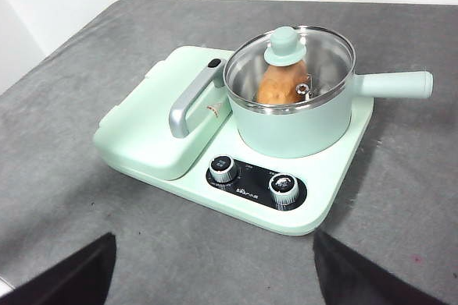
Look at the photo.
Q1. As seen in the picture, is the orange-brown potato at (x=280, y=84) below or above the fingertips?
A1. Above.

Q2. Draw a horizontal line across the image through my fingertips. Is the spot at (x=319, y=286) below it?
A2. Yes.

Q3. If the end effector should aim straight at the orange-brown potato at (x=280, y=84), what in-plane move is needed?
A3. Right by 7.9 centimetres, up by 0.2 centimetres.

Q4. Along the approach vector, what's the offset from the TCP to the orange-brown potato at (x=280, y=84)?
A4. 32.3 centimetres.

